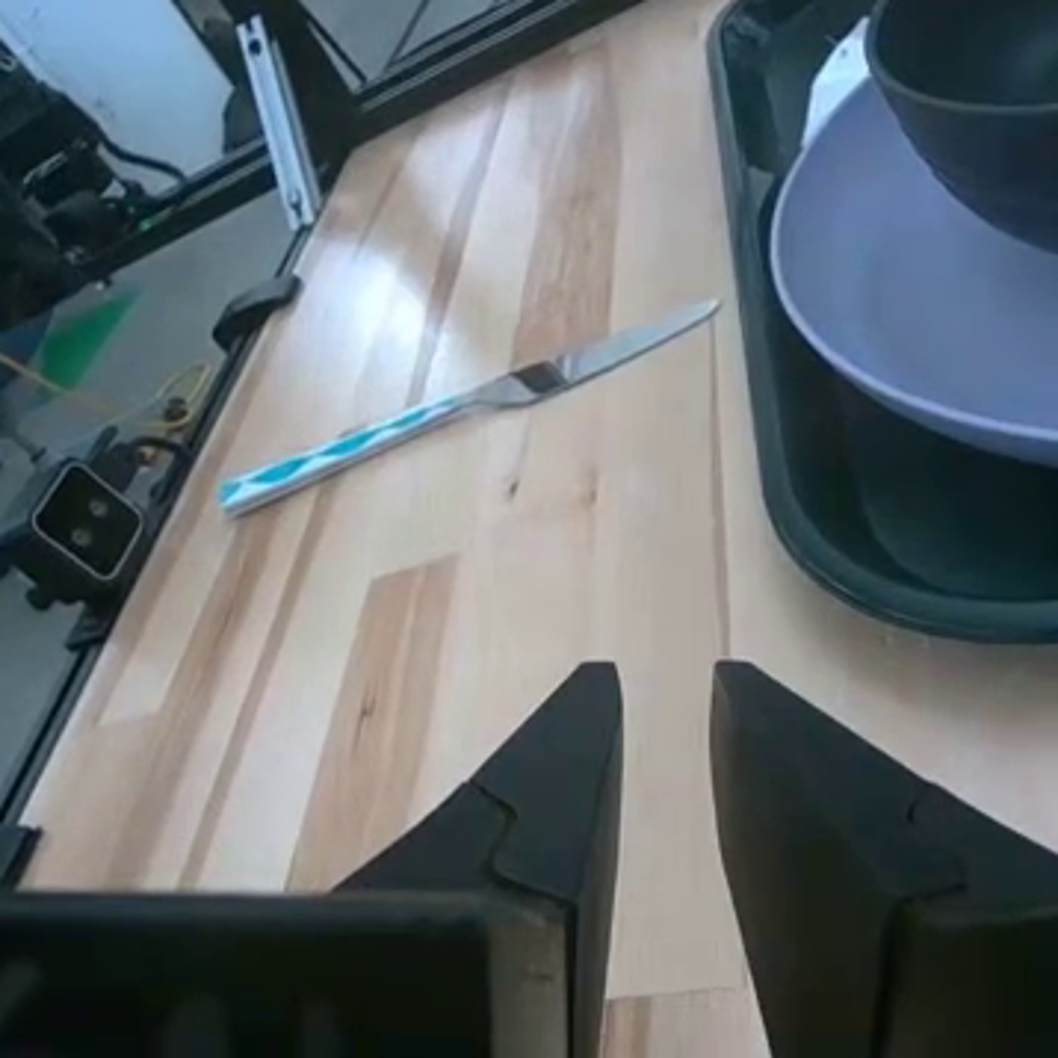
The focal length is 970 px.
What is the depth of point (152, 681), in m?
0.37
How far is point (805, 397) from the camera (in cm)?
28.7
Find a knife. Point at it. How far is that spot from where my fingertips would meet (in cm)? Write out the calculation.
Where the fingertips would meet: at (664, 696), depth: about 10.9 cm
Knife: at (530, 382), depth: about 38.8 cm
Forward = object depth - fingertip depth = 38.8 - 10.9 = 27.9 cm
Right of the fingertips: about -2.7 cm
Down from the fingertips: about -7.9 cm
Straight-line distance = sqrt(forward^2 + right^2 + down^2) = sqrt(27.9^2 + (-2.7)^2 + (-7.9)^2) = 29.1 cm
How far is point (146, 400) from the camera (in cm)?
306.2
